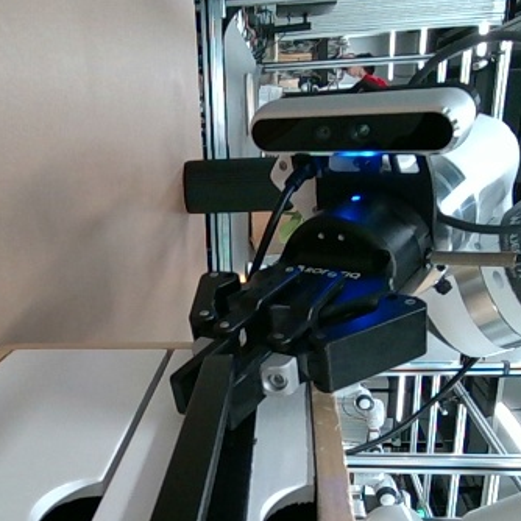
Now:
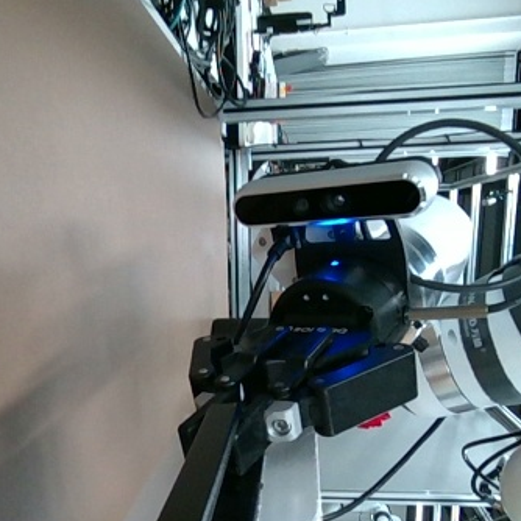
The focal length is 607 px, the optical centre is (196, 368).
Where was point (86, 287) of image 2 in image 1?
[22, 27]
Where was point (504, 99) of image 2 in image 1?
out of view
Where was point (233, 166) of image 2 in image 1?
[204, 12]
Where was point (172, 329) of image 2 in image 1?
[136, 144]
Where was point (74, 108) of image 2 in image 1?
out of view
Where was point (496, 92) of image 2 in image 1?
out of view
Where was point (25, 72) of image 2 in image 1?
out of view
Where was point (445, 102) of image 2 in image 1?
out of view
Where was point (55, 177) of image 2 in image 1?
out of view
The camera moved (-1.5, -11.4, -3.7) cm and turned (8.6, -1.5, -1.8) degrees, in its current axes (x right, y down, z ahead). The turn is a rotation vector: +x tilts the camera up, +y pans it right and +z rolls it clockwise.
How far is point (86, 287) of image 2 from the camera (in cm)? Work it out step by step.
Match in image 1: (22, 27)
Lens distortion: small
Corrected for the turn = (22, 27) rotated by (-8.6, 1.5, 1.8) degrees = (59, 136)
Shift in y = 136 − 287 = -151 px
Pixels from centre = 136 − 368 = -232 px
Depth = (focal length × move down − pixels from centre × move ahead) ÷ shift = (607 × (-11.4) − (-232) × (-3.7)) ÷ (-151) = (-6919.8 − 858.4) ÷ (-151) = -7778.2 ÷ (-151) = 51.5 cm
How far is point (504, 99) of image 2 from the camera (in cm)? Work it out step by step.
Match in image 1: out of view, so can't triangulate
Depth ≈ 124.0 cm
